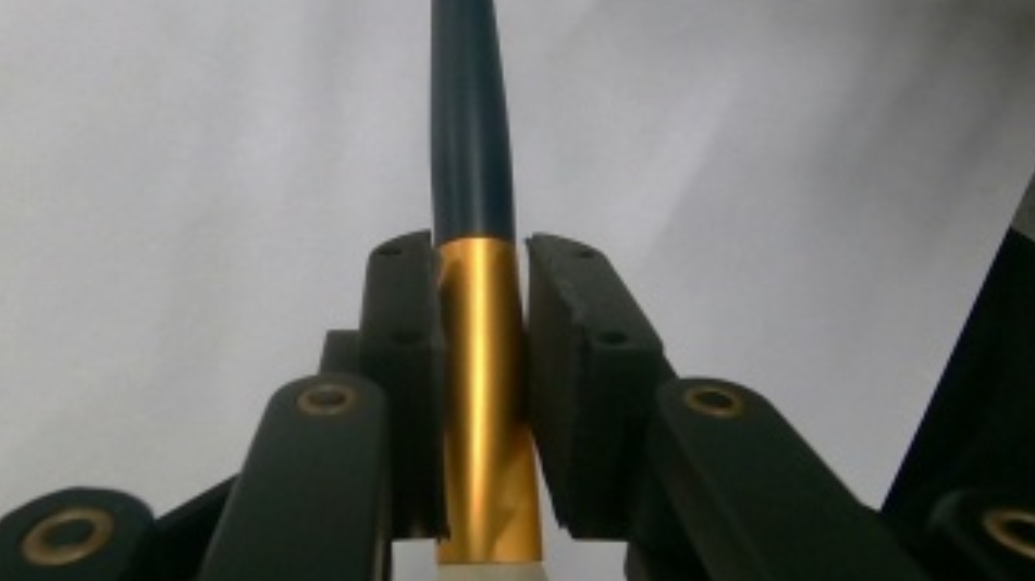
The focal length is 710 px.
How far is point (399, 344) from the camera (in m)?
0.087
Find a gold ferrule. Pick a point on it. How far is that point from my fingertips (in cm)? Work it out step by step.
Where the fingertips would meet: pixel (472, 332), depth ≈ 10.8 cm
Gold ferrule: pixel (491, 465), depth ≈ 9.9 cm
Forward = object depth − fingertip depth = 9.9 − 10.8 = -0.9 cm
Right of the fingertips ≈ 0.2 cm
Down from the fingertips ≈ 1.9 cm
Total distance = √(forward² + right² + down²) = √((-0.9)² + 0.2² + 1.9²) = 2.1 cm
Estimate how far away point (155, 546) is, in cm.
6.5
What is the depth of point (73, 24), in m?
0.193
